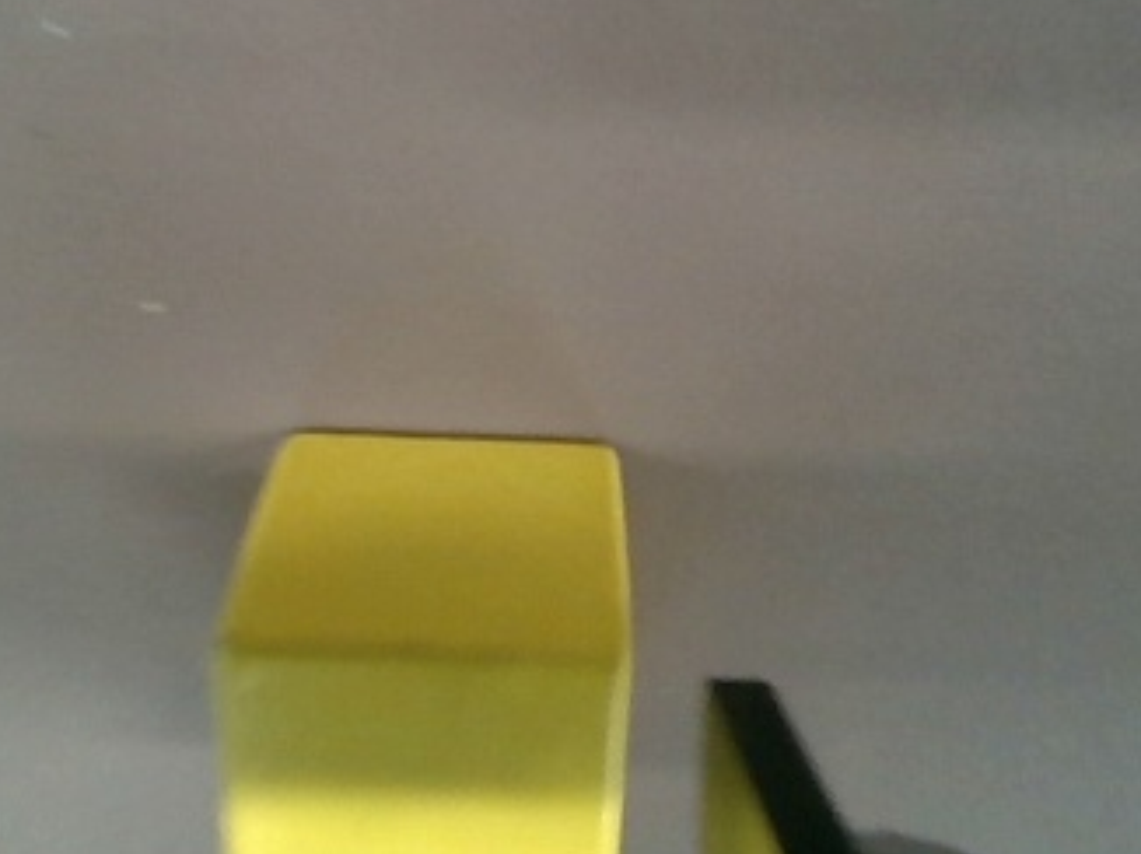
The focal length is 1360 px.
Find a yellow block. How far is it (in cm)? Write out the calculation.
Position in the image: (421, 652)
Edge pixels: (217, 691), (626, 706)
Apparent size = sqrt((626 - 217)**2 + (706 - 691)**2) = 409 px
Physical size ~ 4.7 cm
Distance = focal length * physical size / apparent size = 1360 * 4.7 / 409 = 15.6 cm
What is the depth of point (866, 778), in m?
0.217
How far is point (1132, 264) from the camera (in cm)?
18.2
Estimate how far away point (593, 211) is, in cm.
18.5
